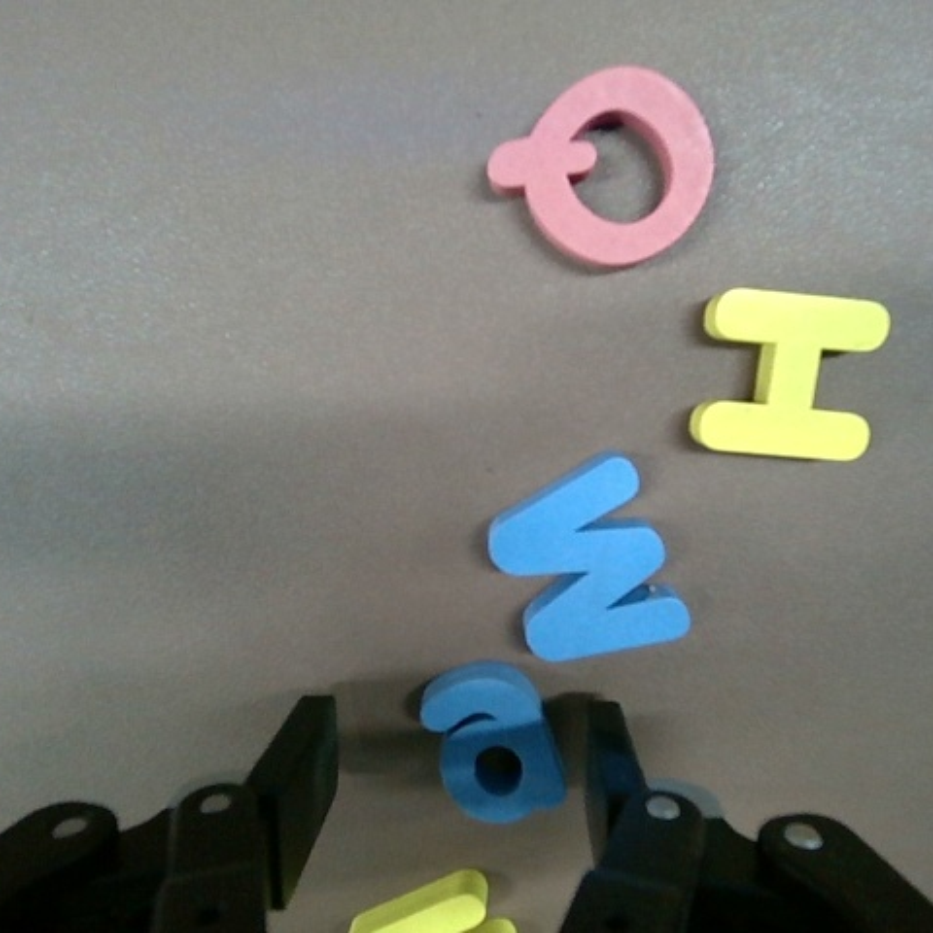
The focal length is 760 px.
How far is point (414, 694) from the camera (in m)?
0.158
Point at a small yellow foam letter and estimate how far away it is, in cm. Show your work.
Position in the image: (795, 329)
Endpoints: (782, 455), (797, 294)
Apparent size = √((797 − 782)² + (455 − 294)²) = 162 px
Actual size ≈ 2.9 cm
Distance from the camera = focal length × actual size ÷ apparent size = 760 × 2.9 ÷ 162 = 13.6 cm
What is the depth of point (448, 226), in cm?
13.9
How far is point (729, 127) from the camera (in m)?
0.135
